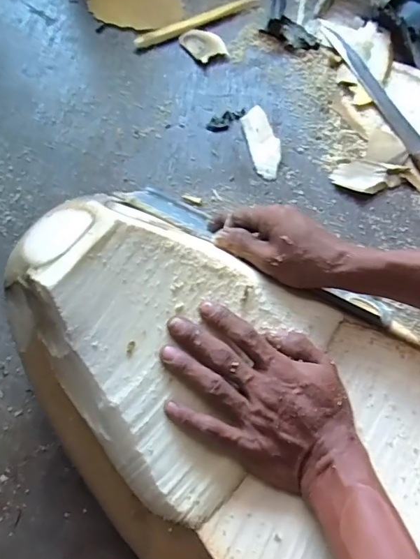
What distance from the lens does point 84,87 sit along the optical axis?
28.63 inches

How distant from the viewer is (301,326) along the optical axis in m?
0.41

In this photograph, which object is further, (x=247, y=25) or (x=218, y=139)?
(x=247, y=25)

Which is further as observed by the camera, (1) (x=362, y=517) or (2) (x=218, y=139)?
(2) (x=218, y=139)

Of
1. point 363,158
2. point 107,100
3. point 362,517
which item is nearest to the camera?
point 362,517

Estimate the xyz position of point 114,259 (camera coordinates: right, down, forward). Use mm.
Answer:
(-79, -17, 388)

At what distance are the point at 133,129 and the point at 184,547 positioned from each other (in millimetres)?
558

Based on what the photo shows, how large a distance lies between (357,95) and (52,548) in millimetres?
709

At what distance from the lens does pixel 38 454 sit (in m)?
0.50

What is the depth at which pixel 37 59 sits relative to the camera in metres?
0.76

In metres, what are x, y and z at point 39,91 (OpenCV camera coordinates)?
(-0.267, -0.298, 0.730)

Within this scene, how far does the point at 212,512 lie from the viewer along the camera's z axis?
1.171ft

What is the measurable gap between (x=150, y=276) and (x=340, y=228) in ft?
1.02

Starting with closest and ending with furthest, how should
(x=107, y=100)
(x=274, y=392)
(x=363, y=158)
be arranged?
1. (x=274, y=392)
2. (x=363, y=158)
3. (x=107, y=100)

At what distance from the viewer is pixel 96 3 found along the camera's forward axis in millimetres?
795

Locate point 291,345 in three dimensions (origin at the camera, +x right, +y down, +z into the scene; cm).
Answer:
(7.0, 5.6, 38.1)

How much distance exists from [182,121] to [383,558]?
60.8cm

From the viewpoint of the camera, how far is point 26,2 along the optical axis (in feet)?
2.66

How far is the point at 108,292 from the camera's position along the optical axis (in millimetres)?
382

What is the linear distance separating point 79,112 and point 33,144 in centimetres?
8.6

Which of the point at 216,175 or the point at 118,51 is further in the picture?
the point at 118,51

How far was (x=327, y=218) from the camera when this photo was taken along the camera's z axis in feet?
1.98

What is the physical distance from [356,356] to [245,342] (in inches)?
4.45
